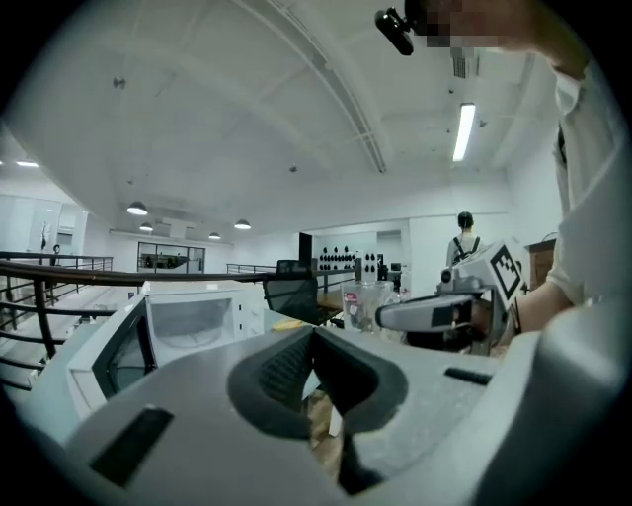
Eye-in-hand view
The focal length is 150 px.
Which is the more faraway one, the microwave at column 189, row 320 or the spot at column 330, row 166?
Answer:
The spot at column 330, row 166.
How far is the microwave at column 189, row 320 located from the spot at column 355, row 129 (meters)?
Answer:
3.069 meters.
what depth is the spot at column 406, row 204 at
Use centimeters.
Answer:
292.3 centimeters.
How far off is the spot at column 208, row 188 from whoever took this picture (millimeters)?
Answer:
3821 millimeters.
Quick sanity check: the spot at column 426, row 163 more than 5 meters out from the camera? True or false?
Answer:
False.
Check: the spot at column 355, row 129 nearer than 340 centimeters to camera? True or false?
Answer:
True.
